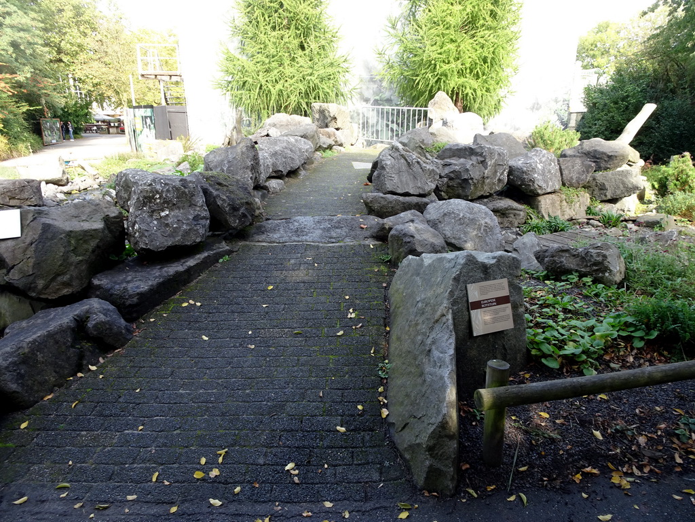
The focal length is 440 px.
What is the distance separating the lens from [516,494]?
2658 mm

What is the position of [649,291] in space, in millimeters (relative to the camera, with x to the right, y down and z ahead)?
(2963, 296, 4344)

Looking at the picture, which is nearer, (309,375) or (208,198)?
(309,375)

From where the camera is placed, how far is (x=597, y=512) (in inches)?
99.7

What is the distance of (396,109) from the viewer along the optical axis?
16438mm

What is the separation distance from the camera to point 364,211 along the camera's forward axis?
22.9 ft

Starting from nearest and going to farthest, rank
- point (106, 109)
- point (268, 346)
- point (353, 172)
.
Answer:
point (268, 346) < point (353, 172) < point (106, 109)

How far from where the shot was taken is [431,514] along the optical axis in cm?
254

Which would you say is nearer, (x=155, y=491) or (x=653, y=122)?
(x=155, y=491)

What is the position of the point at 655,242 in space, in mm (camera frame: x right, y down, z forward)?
(4122, -241, 5938)

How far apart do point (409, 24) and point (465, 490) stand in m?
16.8

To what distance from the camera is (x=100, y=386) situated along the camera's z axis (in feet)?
11.8

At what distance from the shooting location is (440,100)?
14297mm

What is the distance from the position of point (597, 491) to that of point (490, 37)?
1578 centimetres

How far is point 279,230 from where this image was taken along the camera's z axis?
6.15m

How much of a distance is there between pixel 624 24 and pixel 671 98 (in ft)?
101

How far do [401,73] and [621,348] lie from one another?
1447 centimetres

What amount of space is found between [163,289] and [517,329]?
3.46 m

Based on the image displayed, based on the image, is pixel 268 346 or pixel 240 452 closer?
pixel 240 452

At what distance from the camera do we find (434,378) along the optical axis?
9.36 feet

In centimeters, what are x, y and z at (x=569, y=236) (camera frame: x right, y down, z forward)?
(364, -41, 729)

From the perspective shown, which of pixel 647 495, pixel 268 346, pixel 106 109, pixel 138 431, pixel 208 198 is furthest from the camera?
pixel 106 109

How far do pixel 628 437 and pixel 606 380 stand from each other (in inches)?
27.6
